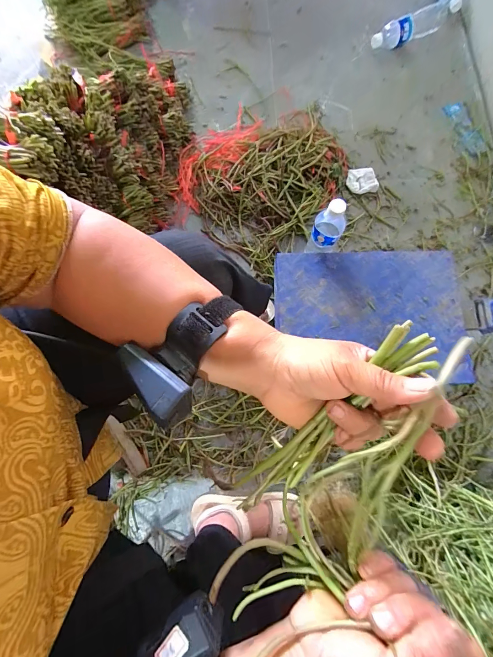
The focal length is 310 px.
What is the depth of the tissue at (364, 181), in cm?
84.4
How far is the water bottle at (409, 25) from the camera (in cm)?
95.9
